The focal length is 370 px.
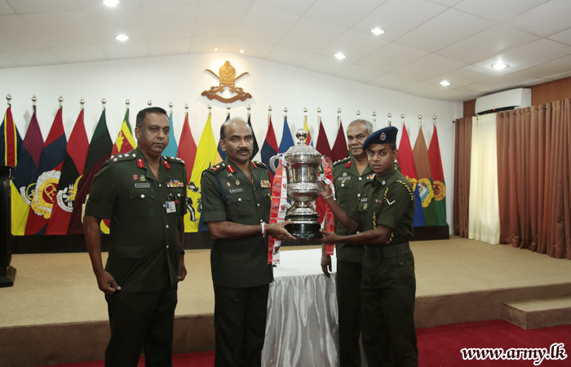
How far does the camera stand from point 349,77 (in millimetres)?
6164

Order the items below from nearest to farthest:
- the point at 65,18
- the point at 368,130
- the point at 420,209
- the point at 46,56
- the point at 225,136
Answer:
the point at 225,136 < the point at 368,130 < the point at 65,18 < the point at 46,56 < the point at 420,209

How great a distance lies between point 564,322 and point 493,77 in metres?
3.56

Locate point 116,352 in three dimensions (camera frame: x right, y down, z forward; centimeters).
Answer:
(-72, 72, 158)

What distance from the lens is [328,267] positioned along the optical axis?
233cm

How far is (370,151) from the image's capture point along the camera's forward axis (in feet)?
6.34

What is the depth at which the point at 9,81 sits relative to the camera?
16.4 ft

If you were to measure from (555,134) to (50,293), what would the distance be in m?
6.11

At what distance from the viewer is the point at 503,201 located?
5812mm

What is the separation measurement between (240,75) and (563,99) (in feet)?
14.9

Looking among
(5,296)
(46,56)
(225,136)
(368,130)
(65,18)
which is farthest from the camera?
(46,56)

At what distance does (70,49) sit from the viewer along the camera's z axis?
4707 millimetres

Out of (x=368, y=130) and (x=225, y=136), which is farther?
(x=368, y=130)

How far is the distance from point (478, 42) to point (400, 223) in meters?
3.44

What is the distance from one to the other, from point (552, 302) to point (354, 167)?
2.40 metres

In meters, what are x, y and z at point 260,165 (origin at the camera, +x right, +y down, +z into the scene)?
(-0.13, -0.10, 1.98)

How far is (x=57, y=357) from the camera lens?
2.33 m

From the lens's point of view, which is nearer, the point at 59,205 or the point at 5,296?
the point at 5,296

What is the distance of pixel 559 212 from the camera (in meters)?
4.93

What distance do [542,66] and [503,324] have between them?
3.52 m

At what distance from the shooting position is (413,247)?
5551 millimetres

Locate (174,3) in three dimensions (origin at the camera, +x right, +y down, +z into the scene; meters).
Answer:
(-1.18, -1.92, 3.97)

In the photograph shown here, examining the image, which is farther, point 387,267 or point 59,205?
point 59,205
